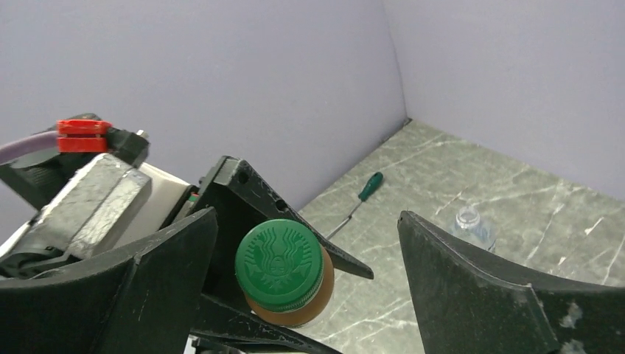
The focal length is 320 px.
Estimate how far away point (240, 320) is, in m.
0.18
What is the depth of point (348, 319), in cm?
60.6
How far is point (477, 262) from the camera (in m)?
0.08
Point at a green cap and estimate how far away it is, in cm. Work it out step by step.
Position in the image: (278, 258)
Edges: (279, 219), (279, 311)
Size in pixels = 311 - 219 = 92 px
True size: about 4.0 cm
Distance = focal length * true size / size in pixels = 320 * 4.0 / 92 = 13.9 cm
